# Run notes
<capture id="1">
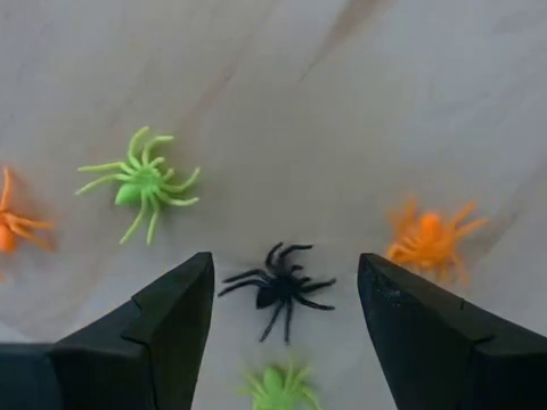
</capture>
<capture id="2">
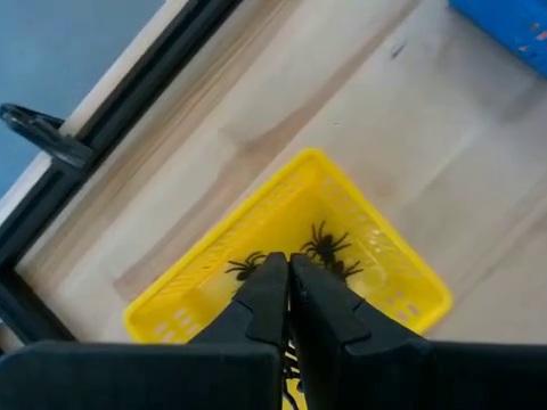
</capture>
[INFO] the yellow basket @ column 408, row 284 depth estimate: 8.8 inches.
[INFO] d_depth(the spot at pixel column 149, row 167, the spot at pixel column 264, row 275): 7.2 inches.
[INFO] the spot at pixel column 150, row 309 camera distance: 8.9 inches.
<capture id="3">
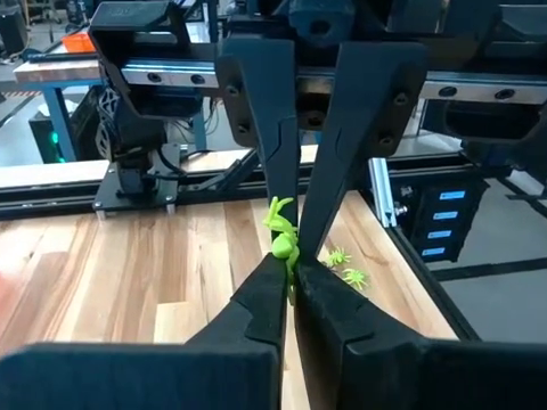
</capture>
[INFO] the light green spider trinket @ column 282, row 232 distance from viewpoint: 4.4 inches.
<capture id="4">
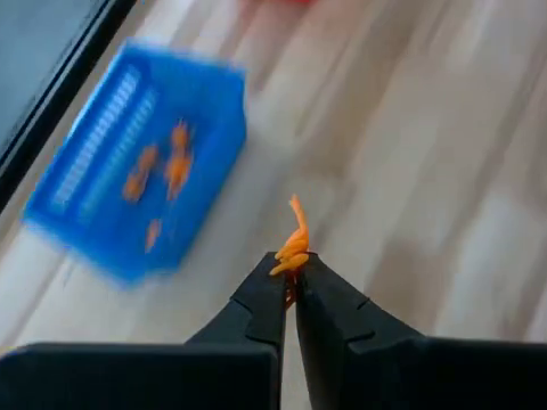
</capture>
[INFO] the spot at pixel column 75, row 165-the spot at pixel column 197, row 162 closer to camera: The spot at pixel column 197, row 162.
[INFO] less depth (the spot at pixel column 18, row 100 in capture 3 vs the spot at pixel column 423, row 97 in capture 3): The spot at pixel column 423, row 97 in capture 3.
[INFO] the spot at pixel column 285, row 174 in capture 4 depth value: 10.7 inches.
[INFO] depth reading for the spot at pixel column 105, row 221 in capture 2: 10.8 inches.
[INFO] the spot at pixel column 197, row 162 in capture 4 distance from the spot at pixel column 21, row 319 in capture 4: 8.4 inches.
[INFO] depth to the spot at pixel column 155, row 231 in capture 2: 10.6 inches.
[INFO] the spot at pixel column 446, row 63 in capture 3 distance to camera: 5.6 inches.
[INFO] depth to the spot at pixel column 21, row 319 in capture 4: 11.6 inches.
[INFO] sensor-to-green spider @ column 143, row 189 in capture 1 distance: 4.2 inches.
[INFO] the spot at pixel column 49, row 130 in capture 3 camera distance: 72.4 inches.
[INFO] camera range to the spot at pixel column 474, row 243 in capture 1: 4.6 inches.
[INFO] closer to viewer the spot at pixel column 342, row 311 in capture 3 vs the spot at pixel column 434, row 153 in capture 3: The spot at pixel column 342, row 311 in capture 3.
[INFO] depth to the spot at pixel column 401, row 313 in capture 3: 16.3 inches.
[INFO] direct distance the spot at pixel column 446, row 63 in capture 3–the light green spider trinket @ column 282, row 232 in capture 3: 3.6 inches.
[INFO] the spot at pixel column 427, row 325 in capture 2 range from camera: 7.6 inches.
